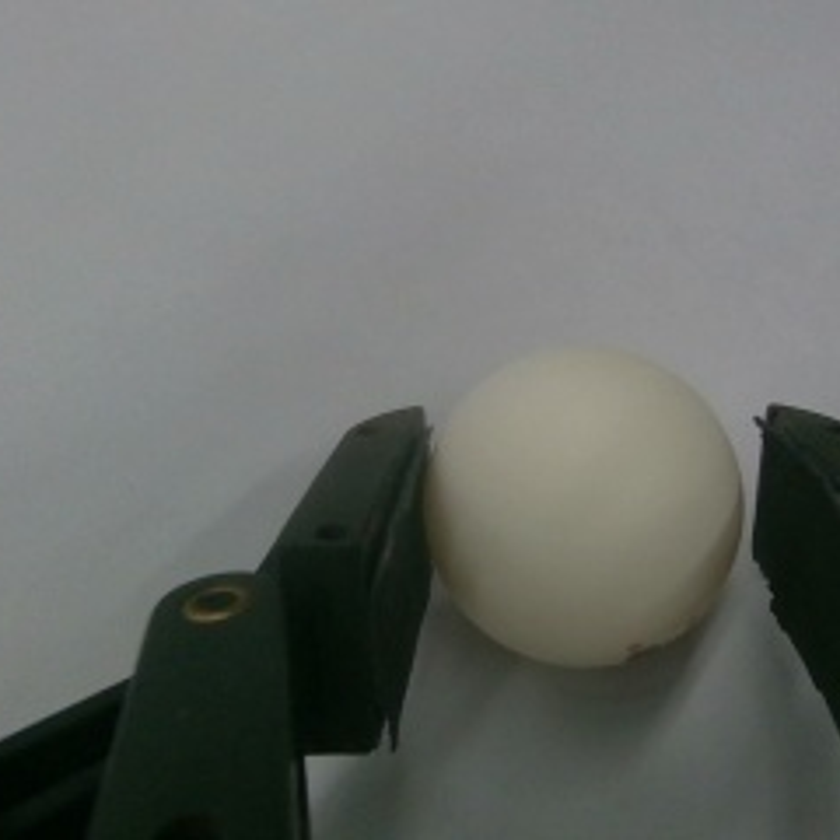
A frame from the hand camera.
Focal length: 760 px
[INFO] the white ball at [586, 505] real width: 3.2cm
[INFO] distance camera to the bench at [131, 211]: 14.8cm
